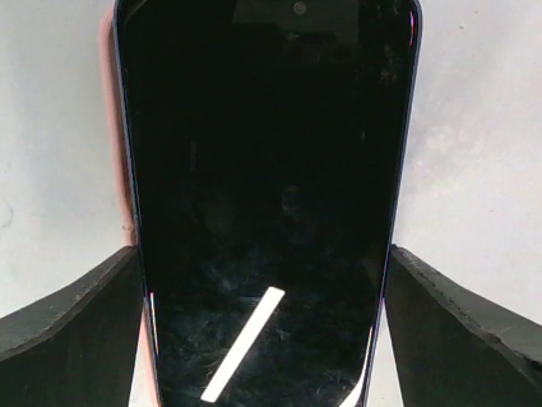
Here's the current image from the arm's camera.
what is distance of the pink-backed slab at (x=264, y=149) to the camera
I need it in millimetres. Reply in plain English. Seen from the camera, the pink-backed slab at (x=264, y=149) lies at a depth of 134 millimetres.
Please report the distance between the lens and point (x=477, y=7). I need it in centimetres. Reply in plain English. Measured from the camera, point (x=477, y=7) is 15.0 centimetres away.
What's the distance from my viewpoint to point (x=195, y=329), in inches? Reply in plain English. Point (x=195, y=329) appears at a camera distance of 6.3 inches.
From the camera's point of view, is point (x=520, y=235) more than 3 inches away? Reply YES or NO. YES
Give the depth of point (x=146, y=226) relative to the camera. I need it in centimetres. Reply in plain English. The range from the camera to point (x=146, y=226) is 14.4 centimetres.
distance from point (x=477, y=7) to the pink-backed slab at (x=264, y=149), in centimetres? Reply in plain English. Point (x=477, y=7) and the pink-backed slab at (x=264, y=149) are 7.9 centimetres apart.
